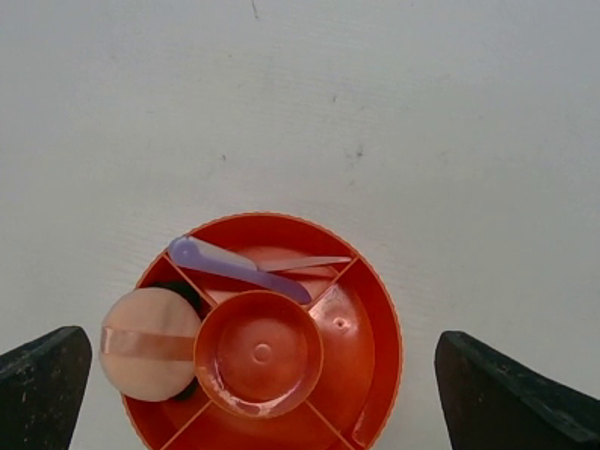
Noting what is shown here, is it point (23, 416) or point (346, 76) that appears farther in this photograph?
point (346, 76)

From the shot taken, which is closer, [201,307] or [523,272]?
[201,307]

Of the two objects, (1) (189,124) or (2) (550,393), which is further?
(1) (189,124)

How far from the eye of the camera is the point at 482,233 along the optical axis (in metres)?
0.413

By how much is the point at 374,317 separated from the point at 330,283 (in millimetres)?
31

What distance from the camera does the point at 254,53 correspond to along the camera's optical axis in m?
0.436

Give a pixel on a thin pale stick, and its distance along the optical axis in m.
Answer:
(306, 263), 0.321 m

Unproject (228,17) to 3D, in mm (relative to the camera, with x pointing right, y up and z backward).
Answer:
(-52, 151, -441)

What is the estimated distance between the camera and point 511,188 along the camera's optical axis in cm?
42.1

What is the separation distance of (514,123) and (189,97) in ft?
0.763

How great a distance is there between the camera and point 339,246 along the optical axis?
0.315m

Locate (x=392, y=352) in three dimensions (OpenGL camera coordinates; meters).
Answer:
(0.048, -0.067, -0.308)

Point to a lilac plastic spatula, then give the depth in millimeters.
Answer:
[238,269], 315 millimeters

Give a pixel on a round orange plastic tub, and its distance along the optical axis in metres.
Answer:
(336,408), 0.310 metres

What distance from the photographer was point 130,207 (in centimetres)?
40.8

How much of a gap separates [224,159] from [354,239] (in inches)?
4.19

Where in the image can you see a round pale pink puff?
(147, 343)

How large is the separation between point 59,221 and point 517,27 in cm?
35.8

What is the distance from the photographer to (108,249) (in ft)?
1.315

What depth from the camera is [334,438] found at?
0.990 ft

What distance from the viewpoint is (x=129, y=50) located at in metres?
0.433
